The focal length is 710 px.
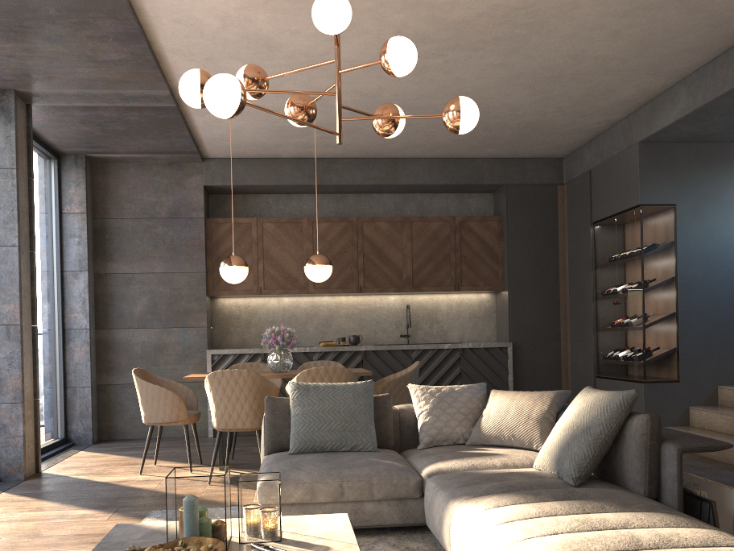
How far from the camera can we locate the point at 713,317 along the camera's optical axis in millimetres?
6582

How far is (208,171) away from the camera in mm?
7904

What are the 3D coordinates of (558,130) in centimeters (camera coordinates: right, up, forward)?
(190, 143, 729)

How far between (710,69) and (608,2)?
149 centimetres

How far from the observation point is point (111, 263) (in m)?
7.70

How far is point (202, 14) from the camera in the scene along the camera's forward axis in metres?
4.54

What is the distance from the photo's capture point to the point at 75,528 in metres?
3.87

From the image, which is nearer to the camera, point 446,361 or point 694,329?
point 694,329

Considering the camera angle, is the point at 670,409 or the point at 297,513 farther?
the point at 670,409

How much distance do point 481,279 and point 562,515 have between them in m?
5.84

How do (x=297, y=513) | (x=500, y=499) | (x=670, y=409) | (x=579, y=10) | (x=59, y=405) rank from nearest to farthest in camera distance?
(x=500, y=499)
(x=297, y=513)
(x=579, y=10)
(x=670, y=409)
(x=59, y=405)

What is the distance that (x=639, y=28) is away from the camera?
4962 mm

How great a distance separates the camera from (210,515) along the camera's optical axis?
233 centimetres

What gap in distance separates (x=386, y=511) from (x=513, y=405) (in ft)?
3.52

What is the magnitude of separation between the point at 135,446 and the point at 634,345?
4959 mm

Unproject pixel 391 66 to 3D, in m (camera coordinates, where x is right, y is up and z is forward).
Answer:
(0.12, 1.02, 3.61)

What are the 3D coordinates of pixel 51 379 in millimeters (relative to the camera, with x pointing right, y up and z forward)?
(-3125, -1019, 6906)

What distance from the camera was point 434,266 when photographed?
27.0 feet

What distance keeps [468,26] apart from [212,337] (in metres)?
4.78

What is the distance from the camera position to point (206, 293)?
780 cm

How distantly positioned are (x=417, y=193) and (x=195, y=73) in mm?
5239

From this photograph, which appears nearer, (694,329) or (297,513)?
(297,513)

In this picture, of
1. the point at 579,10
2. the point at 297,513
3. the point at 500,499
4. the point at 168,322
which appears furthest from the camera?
the point at 168,322
